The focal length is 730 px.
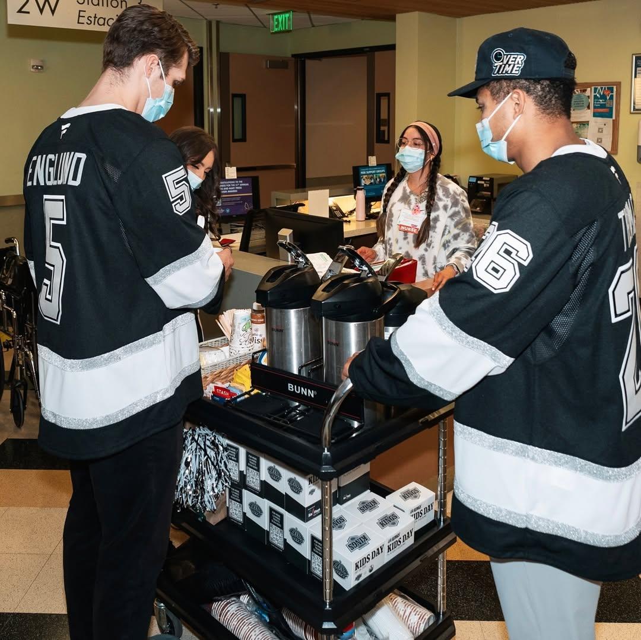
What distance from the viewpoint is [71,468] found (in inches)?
72.7

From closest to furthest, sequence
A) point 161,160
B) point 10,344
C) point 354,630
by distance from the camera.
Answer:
point 161,160 < point 354,630 < point 10,344

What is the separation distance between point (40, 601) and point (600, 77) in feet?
18.9

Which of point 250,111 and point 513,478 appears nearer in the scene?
point 513,478

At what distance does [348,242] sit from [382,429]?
3.87 m

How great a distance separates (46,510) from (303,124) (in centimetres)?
710

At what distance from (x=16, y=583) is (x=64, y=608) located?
0.26 metres

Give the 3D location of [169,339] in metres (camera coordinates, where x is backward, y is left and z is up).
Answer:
(-1.68, 0.35, -0.04)

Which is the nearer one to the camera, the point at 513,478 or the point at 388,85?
the point at 513,478

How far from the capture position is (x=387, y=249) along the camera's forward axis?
3.51 meters

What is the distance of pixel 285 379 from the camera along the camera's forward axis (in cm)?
177

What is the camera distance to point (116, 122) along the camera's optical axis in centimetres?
155

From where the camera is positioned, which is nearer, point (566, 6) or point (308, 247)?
point (308, 247)

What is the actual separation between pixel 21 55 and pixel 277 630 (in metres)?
5.95

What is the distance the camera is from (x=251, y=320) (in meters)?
2.19

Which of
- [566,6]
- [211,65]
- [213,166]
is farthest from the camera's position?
[211,65]

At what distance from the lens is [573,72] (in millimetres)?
1362

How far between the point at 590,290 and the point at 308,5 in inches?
232

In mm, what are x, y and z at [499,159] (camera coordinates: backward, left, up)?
(-1526, -373, 334)

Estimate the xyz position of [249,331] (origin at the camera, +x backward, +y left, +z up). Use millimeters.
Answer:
(-2213, 214, -34)

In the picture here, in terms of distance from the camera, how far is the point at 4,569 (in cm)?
269

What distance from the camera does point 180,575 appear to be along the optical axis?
2.26 meters

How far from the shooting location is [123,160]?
1520 millimetres
